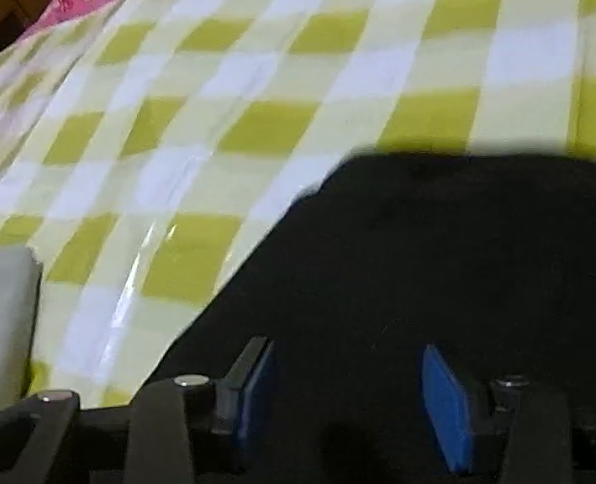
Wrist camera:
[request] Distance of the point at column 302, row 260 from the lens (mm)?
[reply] about 259 mm
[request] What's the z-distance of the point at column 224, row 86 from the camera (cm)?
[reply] about 43.7 cm
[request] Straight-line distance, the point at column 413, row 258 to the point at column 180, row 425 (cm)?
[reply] about 16.8 cm
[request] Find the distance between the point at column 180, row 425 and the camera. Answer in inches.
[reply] about 3.3 in
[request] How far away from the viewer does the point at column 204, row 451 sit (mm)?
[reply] about 93 mm
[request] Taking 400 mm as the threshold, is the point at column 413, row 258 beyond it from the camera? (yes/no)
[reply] no
